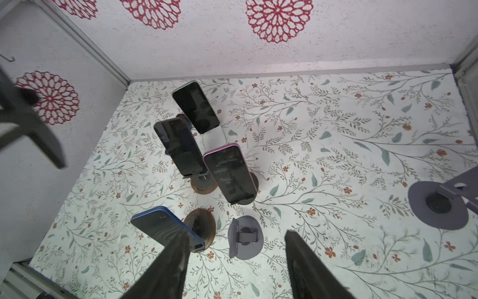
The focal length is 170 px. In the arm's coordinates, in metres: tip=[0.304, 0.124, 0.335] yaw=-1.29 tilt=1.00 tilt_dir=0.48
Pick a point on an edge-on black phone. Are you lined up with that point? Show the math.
Edge-on black phone: at (173, 131)
Spot straight below the gripper: (278, 241)
Offset right in the picture ≈ -0.177 m
Offset up in the picture ≈ 0.188 m
Picture right, in the arm's axes = (cos(yaw), sin(yaw)) = (cos(-1.29), sin(-1.29)) = (0.277, -0.961)
Picture up, in the arm's axes = (-sin(yaw), cos(yaw)) = (0.961, 0.277)
Move = offset right · picture right + offset up · picture up = -0.177 · (0.277, -0.961) + 0.188 · (0.961, 0.277) = (0.132, 0.222) m
Goal = tip + move = (0.304, 0.124) + (0.132, 0.222) = (0.436, 0.346) m
Length of the move = √(0.132² + 0.222²) = 0.258 m
Lined up (within 0.02 m)? 0.258 ≥ 0.02, so no
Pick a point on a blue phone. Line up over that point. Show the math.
Blue phone: at (156, 221)
Spot straight below the gripper: (278, 241)
Offset right in the picture ≈ -0.194 m
Offset up in the picture ≈ 0.030 m
Picture right, in the arm's axes = (cos(yaw), sin(yaw)) = (cos(-1.29), sin(-1.29)) = (0.277, -0.961)
Picture up, in the arm's axes = (-sin(yaw), cos(yaw)) = (0.961, 0.277)
Move = offset right · picture right + offset up · picture up = -0.194 · (0.277, -0.961) + 0.030 · (0.961, 0.277) = (-0.025, 0.195) m
Goal = tip + move = (0.304, 0.124) + (-0.025, 0.195) = (0.279, 0.319) m
Length of the move = √((-0.025)² + 0.195²) = 0.197 m
Already lined up (within 0.02 m)? 0.197 ≥ 0.02, so no
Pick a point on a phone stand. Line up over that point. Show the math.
Phone stand: at (200, 221)
Spot straight below the gripper: (278, 241)
Offset right in the picture ≈ -0.188 m
Offset up in the picture ≈ 0.043 m
Picture right, in the arm's axes = (cos(yaw), sin(yaw)) = (cos(-1.29), sin(-1.29)) = (0.277, -0.961)
Picture up, in the arm's axes = (-sin(yaw), cos(yaw)) = (0.961, 0.277)
Move = offset right · picture right + offset up · picture up = -0.188 · (0.277, -0.961) + 0.043 · (0.961, 0.277) = (-0.011, 0.193) m
Goal = tip + move = (0.304, 0.124) + (-0.011, 0.193) = (0.293, 0.317) m
Length of the move = √((-0.011)² + 0.193²) = 0.193 m
Already lined up (within 0.02 m)? 0.193 ≥ 0.02, so no
